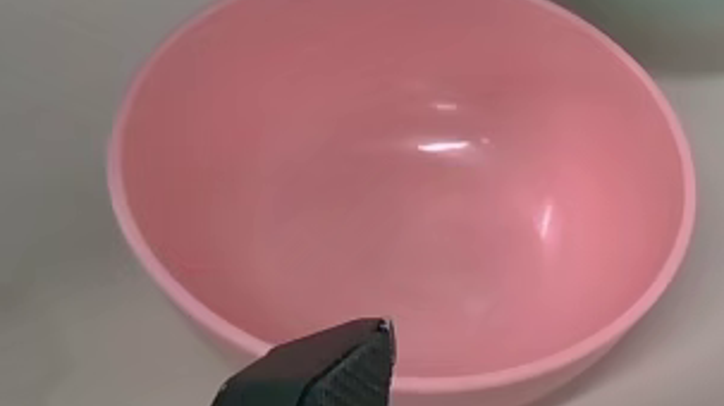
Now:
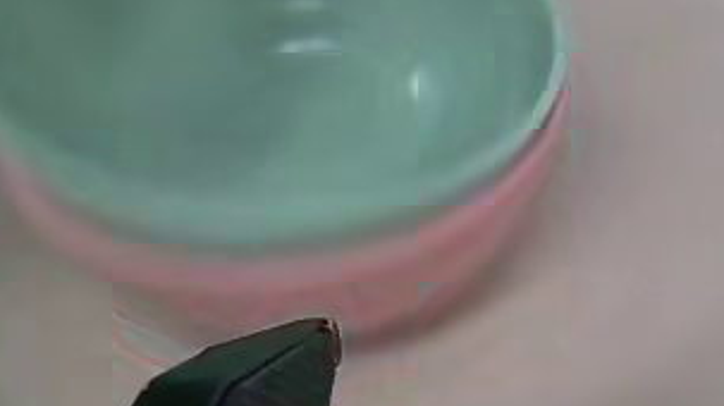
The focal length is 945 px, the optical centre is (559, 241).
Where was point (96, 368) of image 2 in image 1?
[168, 377]
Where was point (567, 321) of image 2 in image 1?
[647, 358]
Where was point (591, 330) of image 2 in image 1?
[672, 370]
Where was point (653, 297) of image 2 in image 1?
out of view
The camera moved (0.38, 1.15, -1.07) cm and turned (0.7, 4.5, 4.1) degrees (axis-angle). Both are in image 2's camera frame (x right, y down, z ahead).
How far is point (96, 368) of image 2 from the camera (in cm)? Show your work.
Match in image 1: (168, 377)
Lens distortion: small
With the camera's turn undone = (168, 377) rotated by (-0.7, -4.5, -4.1) degrees = (89, 425)
Shift in y = 425 - 368 = 57 px
Pixels from centre = 425 - 241 = 184 px
Depth = (focal length * move down - pixels from centre * move ahead) / shift = (945 * 1.15 - 184 * (-1.07)) / 57 = (1086.75 - (-196.88)) / 57 = 1283.63 / 57 = 22.5 cm
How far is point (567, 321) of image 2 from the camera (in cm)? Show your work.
Match in image 1: (647, 358)
Lens distortion: small
With the camera's turn undone = (647, 358) rotated by (-0.7, -4.5, -4.1) degrees = (581, 365)
Shift in y = 365 - 321 = 44 px
Pixels from centre = 365 - 241 = 124 px
Depth = (focal length * move down - pixels from centre * move ahead) / shift = (945 * 1.15 - 124 * (-1.07)) / 44 = (1086.75 - (-132.68)) / 44 = 1219.43 / 44 = 27.7 cm
